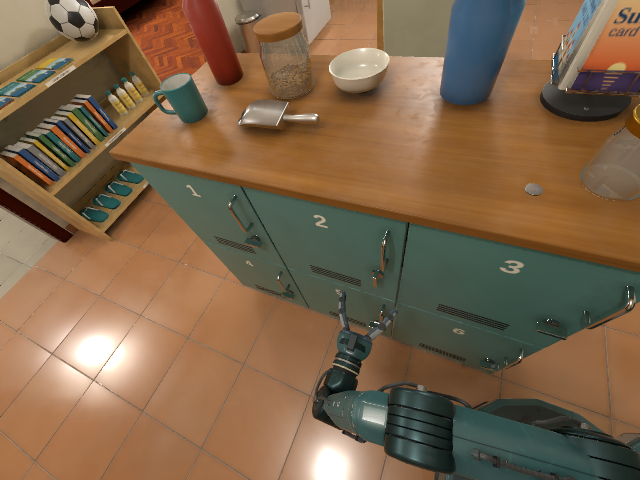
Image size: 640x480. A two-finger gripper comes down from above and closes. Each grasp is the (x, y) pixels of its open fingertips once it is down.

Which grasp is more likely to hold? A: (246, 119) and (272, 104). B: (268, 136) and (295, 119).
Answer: B

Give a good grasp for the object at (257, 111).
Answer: [[276, 135], [295, 112]]

